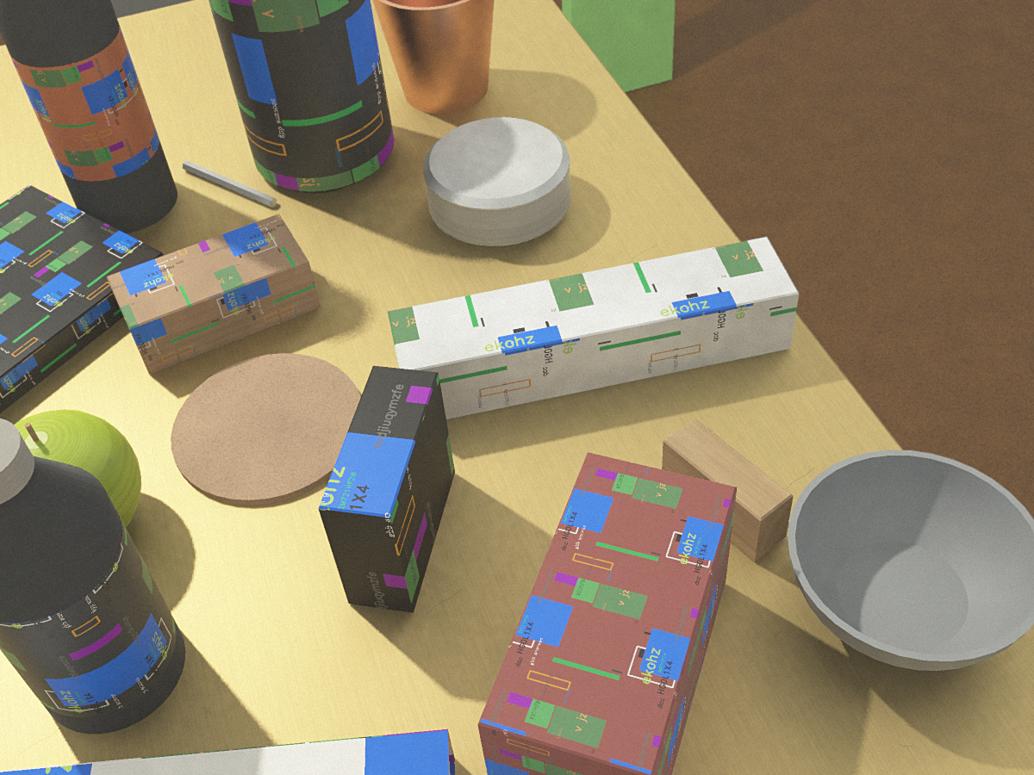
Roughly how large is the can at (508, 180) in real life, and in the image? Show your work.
True span ≈ 8.2 cm
Endpoints: (426, 187), (569, 176)
Span in the image = √((569 − 426)² + (187 − 176)²) = 143 px
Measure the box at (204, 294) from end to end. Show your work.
True span ≈ 9.8 cm
Endpoints: (127, 325), (305, 255)
Span in the image = √((305 − 127)² + (325 − 255)²) = 191 px
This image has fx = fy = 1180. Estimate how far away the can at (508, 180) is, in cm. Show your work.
Depth = focal length × true span ÷ span in the image = 1180 × 8.2 ÷ 143 = 67.7 cm
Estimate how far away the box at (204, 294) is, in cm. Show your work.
Depth = focal length × true span ÷ span in the image = 1180 × 9.8 ÷ 191 = 60.5 cm
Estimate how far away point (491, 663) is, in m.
0.497
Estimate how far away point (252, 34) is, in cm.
63.7
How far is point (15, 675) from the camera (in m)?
0.508
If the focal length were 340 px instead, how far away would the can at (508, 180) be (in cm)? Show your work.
Depth = focal length × true span ÷ span in the image = 340 × 8.2 ÷ 143 = 19.5 cm
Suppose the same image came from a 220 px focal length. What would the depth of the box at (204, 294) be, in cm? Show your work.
Depth = focal length × true span ÷ span in the image = 220 × 9.8 ÷ 191 = 11.3 cm
